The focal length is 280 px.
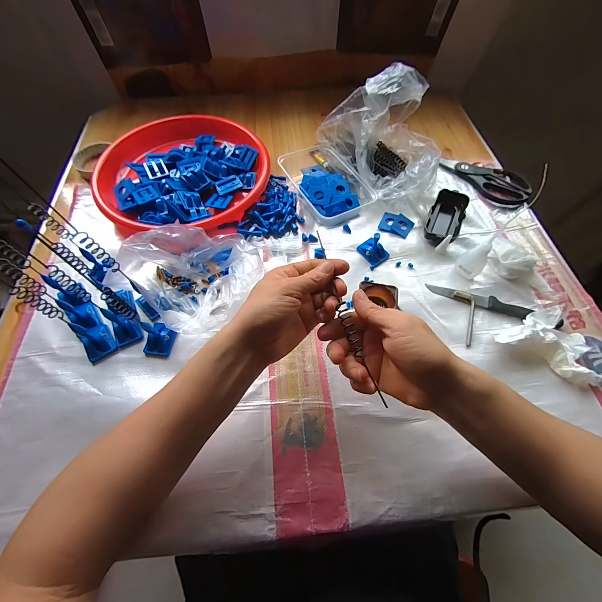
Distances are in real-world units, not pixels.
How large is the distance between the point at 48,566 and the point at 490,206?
2.291ft

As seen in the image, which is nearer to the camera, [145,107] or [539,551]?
[539,551]

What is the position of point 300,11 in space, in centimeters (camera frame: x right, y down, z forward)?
(0.0, -62.2, 59.6)

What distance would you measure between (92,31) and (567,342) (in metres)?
1.012

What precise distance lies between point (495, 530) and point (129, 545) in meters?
0.719

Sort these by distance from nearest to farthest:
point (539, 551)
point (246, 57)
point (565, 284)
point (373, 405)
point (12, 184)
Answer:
point (373, 405) → point (565, 284) → point (539, 551) → point (246, 57) → point (12, 184)

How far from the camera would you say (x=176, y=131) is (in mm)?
559

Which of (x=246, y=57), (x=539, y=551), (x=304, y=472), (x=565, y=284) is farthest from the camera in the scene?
(x=246, y=57)

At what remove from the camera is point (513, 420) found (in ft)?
0.764

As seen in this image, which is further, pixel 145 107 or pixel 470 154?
pixel 145 107

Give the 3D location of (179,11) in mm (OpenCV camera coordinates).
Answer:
(-243, -581, 555)

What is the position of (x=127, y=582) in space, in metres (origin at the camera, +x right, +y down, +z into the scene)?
(-0.533, 0.864, 0.851)

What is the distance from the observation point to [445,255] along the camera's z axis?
44.5cm

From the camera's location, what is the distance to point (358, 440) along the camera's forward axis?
31.7cm

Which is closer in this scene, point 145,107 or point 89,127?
point 89,127

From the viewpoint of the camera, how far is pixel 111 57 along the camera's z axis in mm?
601

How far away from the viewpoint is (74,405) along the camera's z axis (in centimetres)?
33.0

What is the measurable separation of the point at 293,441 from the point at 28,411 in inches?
12.54

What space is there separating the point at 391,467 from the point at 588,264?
1.670 metres

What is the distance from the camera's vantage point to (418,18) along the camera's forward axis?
1.949 ft

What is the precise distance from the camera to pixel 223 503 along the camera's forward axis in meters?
0.283

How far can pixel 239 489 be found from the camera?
291 mm

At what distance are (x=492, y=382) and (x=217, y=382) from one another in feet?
0.784
